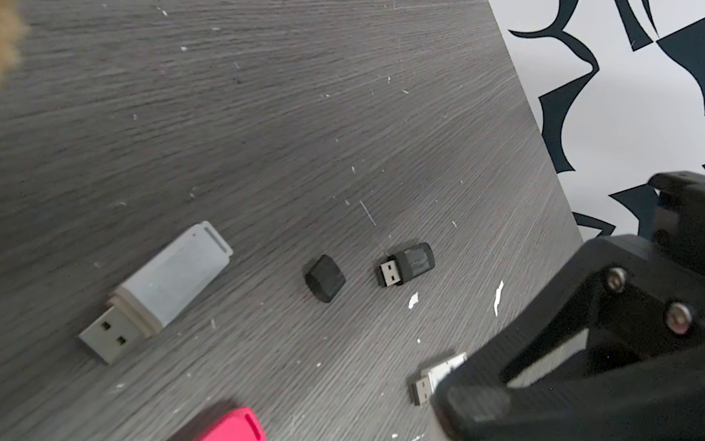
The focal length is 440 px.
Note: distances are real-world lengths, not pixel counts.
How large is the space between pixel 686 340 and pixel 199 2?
225 mm

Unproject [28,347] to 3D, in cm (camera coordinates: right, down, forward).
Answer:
(-8.7, 3.3, 14.0)

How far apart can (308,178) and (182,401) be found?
0.111 meters

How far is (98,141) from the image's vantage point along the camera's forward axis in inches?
6.61

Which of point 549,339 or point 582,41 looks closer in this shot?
point 549,339

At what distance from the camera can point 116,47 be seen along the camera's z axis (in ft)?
0.597

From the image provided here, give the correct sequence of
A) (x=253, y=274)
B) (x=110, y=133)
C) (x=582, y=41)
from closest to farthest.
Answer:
(x=110, y=133)
(x=253, y=274)
(x=582, y=41)

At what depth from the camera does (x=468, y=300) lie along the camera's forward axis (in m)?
0.310

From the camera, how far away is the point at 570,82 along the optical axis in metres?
0.560

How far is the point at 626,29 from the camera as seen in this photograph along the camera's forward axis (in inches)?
19.79

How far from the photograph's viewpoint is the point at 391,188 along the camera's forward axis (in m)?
0.281

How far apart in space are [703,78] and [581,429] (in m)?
0.587

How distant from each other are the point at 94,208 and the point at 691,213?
0.614 ft

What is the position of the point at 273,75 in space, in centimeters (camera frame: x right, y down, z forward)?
(-3.7, -6.9, 23.4)

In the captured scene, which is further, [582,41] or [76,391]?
[582,41]

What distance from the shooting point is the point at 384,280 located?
0.807 feet

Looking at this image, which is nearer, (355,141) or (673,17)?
(355,141)

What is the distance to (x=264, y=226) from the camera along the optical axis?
0.672ft

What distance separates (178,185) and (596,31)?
1.830 ft

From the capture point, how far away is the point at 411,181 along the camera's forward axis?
0.298 meters

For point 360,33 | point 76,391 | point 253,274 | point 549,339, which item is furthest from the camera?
point 360,33

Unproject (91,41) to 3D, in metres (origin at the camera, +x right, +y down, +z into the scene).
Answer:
(-0.089, -0.059, 0.177)
